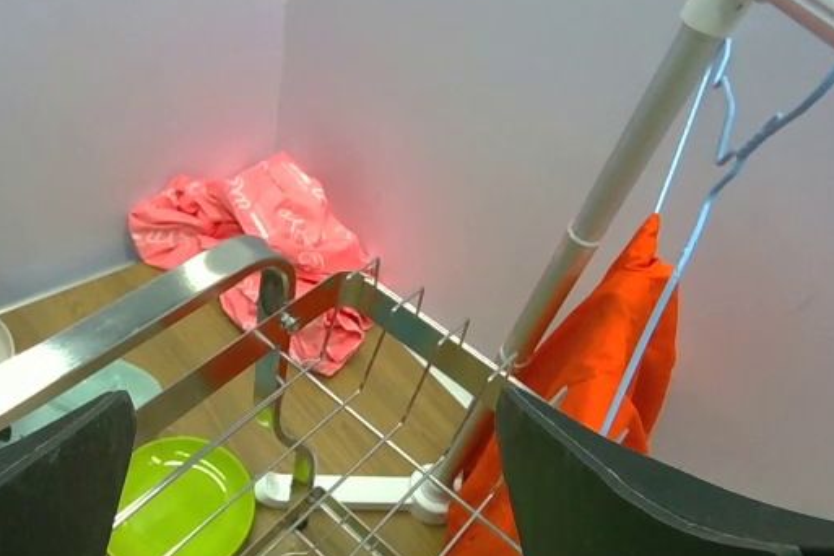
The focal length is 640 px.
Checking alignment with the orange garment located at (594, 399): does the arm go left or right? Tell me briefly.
Right, no doubt.
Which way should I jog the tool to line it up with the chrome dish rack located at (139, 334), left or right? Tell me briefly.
Hmm, left.
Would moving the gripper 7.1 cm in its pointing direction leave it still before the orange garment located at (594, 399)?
Yep.
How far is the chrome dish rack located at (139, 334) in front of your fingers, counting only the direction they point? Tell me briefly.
7.9 cm.
